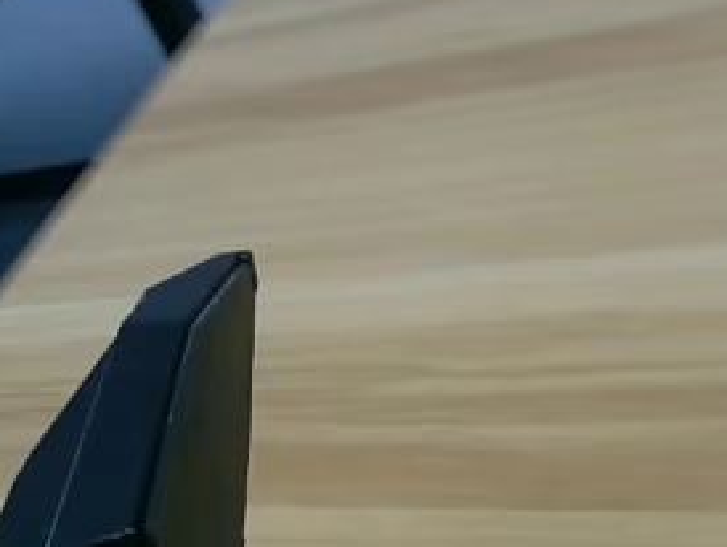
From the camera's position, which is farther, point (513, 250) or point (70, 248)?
point (70, 248)

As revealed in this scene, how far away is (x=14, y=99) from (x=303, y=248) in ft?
5.094

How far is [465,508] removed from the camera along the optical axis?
207mm

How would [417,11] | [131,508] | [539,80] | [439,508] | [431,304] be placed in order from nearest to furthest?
1. [131,508]
2. [439,508]
3. [431,304]
4. [539,80]
5. [417,11]

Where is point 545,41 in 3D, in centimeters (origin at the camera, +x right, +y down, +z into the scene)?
(6.1, -7.7, 34.3)

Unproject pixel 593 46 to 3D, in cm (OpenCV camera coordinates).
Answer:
(7.4, -7.3, 33.0)

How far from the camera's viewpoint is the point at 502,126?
1.026 ft

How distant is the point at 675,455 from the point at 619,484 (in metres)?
0.012

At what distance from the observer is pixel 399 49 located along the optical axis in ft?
1.248

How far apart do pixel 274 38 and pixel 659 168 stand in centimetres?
21.0

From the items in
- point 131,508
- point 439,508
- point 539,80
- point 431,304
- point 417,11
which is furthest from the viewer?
point 417,11

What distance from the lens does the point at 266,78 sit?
402mm

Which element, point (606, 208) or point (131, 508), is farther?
point (606, 208)

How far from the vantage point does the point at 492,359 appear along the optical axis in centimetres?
23.7

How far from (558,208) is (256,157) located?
0.403ft

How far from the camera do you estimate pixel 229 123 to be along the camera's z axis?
384 millimetres

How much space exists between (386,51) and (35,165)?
155.2cm

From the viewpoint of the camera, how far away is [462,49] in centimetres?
36.2

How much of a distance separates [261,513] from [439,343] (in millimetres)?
56

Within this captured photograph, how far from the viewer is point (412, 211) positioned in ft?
0.970

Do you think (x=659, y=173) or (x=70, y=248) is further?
(x=70, y=248)

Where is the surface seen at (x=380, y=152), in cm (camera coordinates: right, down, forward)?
(0.6, -3.8, 32.7)

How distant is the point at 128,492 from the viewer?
83 millimetres
